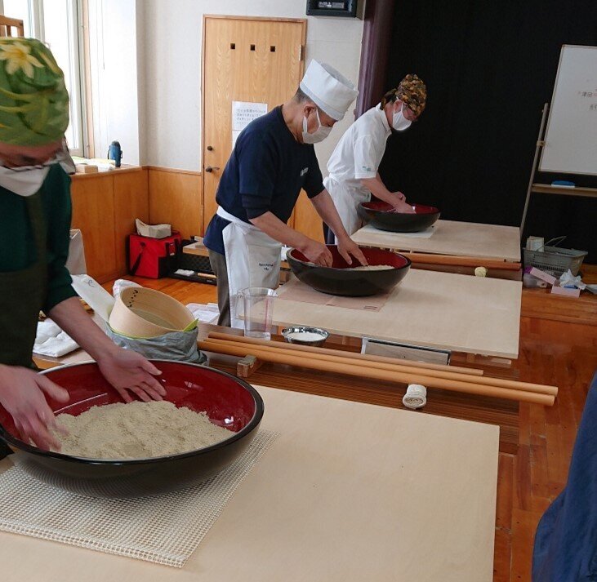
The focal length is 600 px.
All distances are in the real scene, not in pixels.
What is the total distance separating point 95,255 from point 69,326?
391 cm

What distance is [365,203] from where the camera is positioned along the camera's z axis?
3439 millimetres

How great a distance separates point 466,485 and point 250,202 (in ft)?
4.62

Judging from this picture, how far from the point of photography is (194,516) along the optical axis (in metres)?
0.81

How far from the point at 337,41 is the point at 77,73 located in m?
2.22

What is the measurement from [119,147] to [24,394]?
4.61 meters

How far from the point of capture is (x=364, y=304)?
194 centimetres

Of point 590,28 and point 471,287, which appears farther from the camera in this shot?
point 590,28

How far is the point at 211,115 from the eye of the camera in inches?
201

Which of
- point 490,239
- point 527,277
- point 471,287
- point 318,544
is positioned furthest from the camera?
point 527,277

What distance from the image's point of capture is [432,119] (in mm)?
5316

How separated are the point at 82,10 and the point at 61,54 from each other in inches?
16.7

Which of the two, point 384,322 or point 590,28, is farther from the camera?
point 590,28

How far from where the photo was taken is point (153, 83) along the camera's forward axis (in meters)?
5.22

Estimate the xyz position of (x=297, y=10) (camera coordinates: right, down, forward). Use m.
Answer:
(-0.01, -2.21, 4.69)

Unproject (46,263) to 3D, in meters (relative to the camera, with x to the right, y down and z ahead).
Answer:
(-0.47, -0.05, 1.11)

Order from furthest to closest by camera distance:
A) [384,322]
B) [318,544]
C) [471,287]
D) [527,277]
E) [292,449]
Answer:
[527,277], [471,287], [384,322], [292,449], [318,544]

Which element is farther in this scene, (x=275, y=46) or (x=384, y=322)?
(x=275, y=46)

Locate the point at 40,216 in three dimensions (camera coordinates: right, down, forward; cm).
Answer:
(-45, -13, 105)

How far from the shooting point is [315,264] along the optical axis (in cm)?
204

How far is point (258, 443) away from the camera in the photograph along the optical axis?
99cm

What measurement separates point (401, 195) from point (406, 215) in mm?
474

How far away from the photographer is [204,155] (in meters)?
5.22
